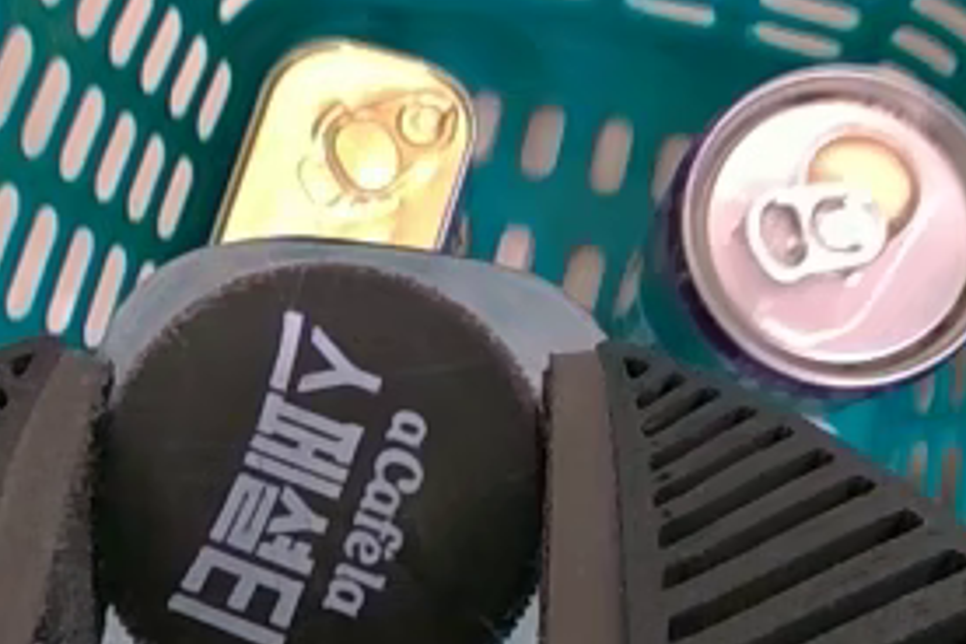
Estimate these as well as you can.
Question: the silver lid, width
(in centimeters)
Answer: 5.5

